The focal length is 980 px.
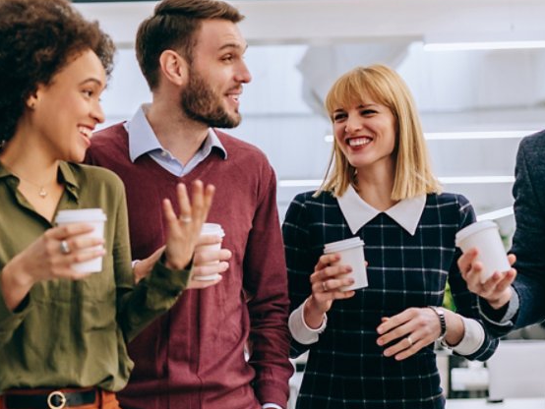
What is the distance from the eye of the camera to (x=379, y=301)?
2.20 metres

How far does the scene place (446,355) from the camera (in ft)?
26.2

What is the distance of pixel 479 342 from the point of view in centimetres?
221

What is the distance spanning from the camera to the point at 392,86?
2.28 metres

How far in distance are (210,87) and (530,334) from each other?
8934 mm

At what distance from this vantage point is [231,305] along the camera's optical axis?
6.68ft

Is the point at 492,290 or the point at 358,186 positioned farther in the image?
the point at 358,186

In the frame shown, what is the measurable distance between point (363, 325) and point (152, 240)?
1.73ft

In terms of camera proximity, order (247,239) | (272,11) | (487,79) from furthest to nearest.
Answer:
(487,79), (272,11), (247,239)

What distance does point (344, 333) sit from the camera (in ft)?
7.22

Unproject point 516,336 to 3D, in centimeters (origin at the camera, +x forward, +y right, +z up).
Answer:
(1107, 282, -152)

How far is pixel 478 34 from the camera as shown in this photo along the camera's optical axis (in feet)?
17.4

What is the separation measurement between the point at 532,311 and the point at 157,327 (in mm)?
814

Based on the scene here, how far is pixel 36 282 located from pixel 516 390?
4.67 metres

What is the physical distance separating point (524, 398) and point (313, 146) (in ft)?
26.3

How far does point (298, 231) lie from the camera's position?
7.71ft

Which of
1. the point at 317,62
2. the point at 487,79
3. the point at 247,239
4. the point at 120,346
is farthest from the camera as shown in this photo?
the point at 487,79

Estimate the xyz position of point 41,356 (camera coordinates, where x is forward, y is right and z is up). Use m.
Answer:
(1.56, -0.37, -0.24)

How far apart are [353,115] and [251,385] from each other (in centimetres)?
67

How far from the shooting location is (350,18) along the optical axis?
17.2 feet

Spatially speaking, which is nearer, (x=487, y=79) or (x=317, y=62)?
(x=317, y=62)

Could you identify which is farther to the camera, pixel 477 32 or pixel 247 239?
pixel 477 32

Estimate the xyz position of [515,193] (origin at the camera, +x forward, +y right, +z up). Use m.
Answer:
(2.17, 0.55, 0.03)
